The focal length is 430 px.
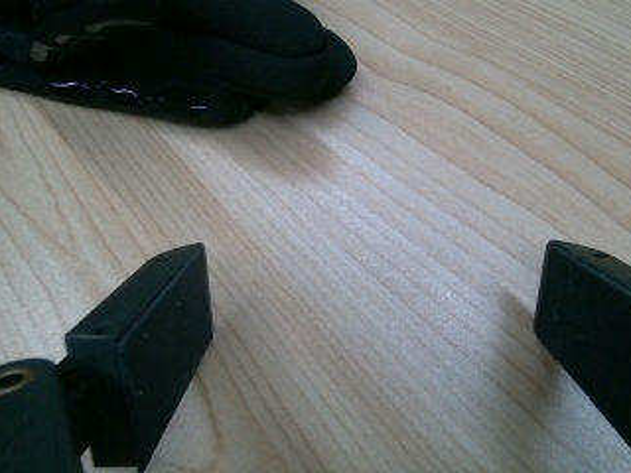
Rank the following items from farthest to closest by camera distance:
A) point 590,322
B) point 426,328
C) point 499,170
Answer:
point 499,170 > point 426,328 > point 590,322

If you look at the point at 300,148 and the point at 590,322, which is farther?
the point at 300,148

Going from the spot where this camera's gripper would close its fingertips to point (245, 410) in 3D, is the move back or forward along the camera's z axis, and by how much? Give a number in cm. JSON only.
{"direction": "back", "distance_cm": 1.7}

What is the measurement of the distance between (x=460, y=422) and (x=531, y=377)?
0.066 ft

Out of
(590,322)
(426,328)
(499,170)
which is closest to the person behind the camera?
(590,322)

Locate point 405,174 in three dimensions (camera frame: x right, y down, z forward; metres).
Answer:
(0.026, -0.018, 0.124)

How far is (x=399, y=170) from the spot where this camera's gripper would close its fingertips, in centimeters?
3.0

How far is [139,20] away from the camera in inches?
4.77

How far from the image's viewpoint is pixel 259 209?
0.120 m

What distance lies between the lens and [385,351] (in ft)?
0.326

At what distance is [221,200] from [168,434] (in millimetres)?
60

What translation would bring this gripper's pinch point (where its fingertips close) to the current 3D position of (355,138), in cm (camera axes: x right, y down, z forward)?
(-0.2, -3.6, 1.9)

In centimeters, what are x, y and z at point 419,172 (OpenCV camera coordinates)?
(3.0, -1.9, 12.4)

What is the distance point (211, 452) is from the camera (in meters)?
0.091

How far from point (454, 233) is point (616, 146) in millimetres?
62

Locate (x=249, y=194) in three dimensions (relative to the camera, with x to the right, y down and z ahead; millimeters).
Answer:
(-18, -12, 122)

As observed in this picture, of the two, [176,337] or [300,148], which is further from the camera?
[300,148]

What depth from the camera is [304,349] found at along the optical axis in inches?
3.96

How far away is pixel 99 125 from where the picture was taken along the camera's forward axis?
0.451 ft

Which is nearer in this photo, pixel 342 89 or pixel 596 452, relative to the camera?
pixel 596 452

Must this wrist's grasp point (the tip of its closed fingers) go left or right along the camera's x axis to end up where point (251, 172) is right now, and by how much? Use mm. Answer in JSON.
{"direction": "left", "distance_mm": 33}

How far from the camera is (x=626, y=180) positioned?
0.392ft

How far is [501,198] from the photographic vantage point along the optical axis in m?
0.118

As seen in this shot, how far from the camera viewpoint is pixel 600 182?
0.120 meters

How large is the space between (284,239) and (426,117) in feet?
0.200

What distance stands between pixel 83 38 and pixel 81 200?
0.155ft
